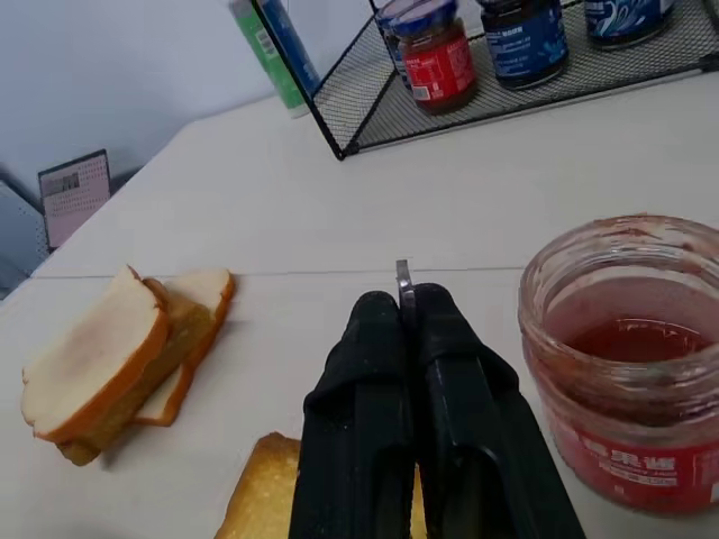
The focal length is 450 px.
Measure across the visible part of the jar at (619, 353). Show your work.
Actual size ~ 8.8 cm
Edges: (619, 218), (619, 501)
Apparent size = 501 - 218 = 283 px
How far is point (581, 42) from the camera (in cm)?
37.3
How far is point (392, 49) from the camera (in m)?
0.42
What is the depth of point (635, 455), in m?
0.12
